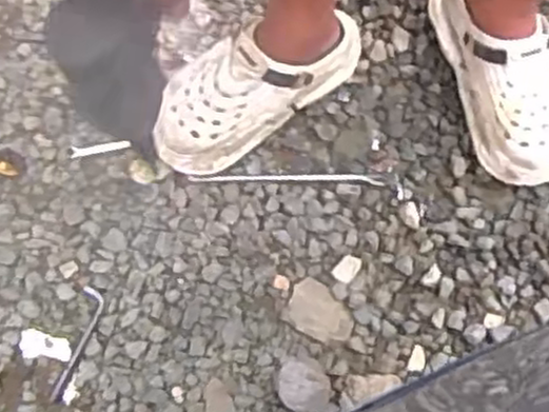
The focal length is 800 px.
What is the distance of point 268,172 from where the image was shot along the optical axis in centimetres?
103.3

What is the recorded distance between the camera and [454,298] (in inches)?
39.68

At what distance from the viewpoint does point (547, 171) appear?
39.91 inches

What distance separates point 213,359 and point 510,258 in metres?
0.399

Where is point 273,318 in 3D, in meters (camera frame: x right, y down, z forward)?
(-0.002, 0.140, 0.980)

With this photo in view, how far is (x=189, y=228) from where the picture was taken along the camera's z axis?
1.000 meters

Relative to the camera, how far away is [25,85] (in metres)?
1.034

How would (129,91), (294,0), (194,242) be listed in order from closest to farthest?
(129,91) < (294,0) < (194,242)

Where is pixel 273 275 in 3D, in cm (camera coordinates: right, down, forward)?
(-0.2, 8.7, 99.2)

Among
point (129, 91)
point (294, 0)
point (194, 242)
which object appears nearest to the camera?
point (129, 91)

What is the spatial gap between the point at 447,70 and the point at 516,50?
0.120 metres

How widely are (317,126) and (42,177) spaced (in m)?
0.357

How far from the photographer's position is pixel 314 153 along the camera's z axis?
3.432 ft

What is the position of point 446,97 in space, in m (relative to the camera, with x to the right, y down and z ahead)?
(0.225, -0.140, 1.082)

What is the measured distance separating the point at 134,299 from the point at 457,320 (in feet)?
1.319

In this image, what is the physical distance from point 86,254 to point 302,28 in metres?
0.372

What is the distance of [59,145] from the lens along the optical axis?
3.325 feet

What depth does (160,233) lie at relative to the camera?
0.996 meters

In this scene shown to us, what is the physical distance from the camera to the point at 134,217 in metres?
0.998

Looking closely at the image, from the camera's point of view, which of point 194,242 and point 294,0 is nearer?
point 294,0

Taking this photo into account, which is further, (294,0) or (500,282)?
(500,282)

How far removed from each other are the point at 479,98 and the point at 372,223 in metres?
0.205
